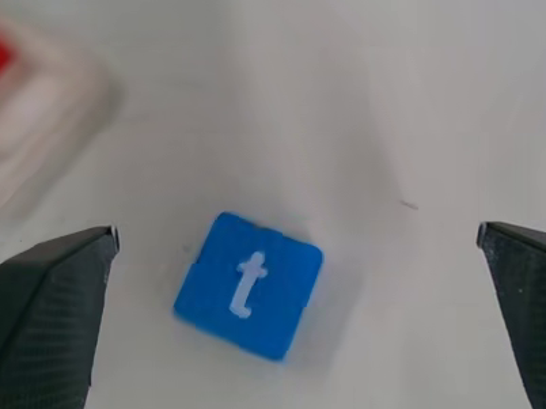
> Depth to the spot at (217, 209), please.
It's 7 in away.
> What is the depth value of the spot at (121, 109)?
The spot at (121, 109) sits about 7 in away.
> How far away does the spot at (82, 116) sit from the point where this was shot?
Looks like 7 in.
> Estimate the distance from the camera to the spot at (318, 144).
Maybe 7 in.
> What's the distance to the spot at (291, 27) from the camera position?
It's about 8 in away.
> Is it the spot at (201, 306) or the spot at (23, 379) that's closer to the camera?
The spot at (23, 379) is closer to the camera.
